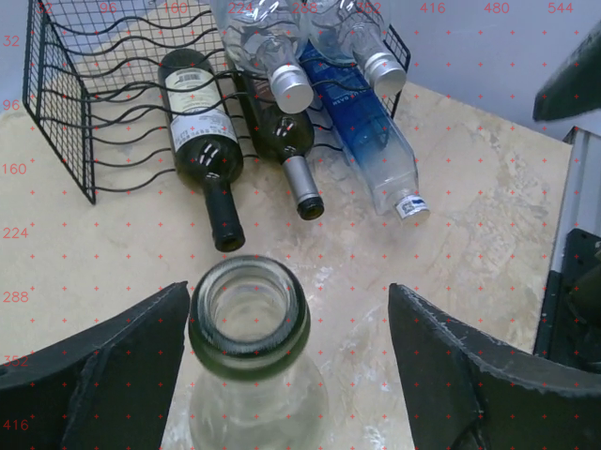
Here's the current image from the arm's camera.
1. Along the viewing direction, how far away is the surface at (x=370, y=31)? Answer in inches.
Approx. 15.9 inches.
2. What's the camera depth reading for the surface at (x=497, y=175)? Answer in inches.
Approx. 21.1 inches.
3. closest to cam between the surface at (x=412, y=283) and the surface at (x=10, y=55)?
The surface at (x=412, y=283).
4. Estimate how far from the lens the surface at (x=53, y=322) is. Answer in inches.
Approx. 15.4 inches.
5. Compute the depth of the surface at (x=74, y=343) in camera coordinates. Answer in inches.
Approx. 3.6 inches.
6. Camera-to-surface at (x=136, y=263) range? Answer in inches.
Approx. 16.9 inches.
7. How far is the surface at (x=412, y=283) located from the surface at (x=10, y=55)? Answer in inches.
Approx. 23.7 inches.
